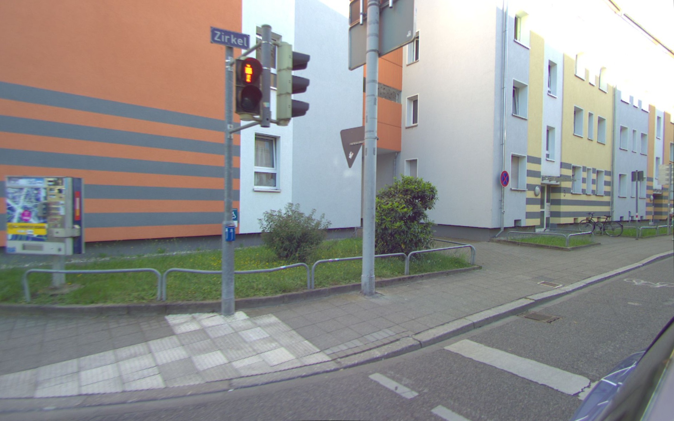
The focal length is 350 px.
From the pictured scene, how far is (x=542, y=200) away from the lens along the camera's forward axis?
48.3 ft

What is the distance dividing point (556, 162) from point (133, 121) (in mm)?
16443

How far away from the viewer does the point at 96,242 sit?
7.27 meters

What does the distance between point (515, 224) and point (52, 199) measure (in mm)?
14436

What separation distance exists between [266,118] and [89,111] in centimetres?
530

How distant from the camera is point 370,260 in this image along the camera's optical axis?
7.17 meters

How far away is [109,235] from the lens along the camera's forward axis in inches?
287

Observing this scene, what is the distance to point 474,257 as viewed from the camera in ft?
30.2

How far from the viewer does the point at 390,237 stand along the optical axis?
7857mm

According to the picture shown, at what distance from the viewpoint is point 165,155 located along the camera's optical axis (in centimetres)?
797

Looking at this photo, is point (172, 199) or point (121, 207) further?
point (172, 199)

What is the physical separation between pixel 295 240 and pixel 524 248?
795 centimetres

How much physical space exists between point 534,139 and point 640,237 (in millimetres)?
6145

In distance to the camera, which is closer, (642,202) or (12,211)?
(12,211)

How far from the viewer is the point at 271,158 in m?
10.3

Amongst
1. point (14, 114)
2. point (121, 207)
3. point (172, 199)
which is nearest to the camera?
point (14, 114)

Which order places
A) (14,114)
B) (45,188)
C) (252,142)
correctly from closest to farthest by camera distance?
(45,188) → (14,114) → (252,142)

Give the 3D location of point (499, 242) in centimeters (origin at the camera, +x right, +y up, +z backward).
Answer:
(587, -122, -1225)

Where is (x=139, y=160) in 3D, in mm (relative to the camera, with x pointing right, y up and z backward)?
(-4214, 962, -7609)

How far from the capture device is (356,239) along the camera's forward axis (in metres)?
10.2

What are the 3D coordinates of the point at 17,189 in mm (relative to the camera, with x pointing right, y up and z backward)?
(-4224, 222, -4674)

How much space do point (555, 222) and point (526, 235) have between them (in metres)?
5.16

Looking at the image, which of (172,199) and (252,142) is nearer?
(172,199)
